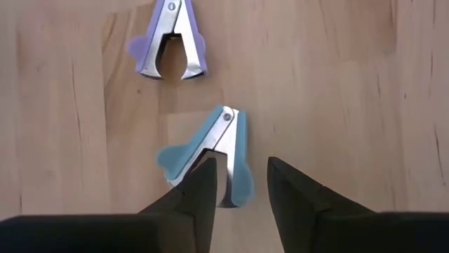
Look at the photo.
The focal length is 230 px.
For alignment with the blue staple remover at pixel x=211, y=150, the direction of travel is left.
Seen from the camera, the blue staple remover at pixel x=211, y=150 lies at a depth of 128 mm.
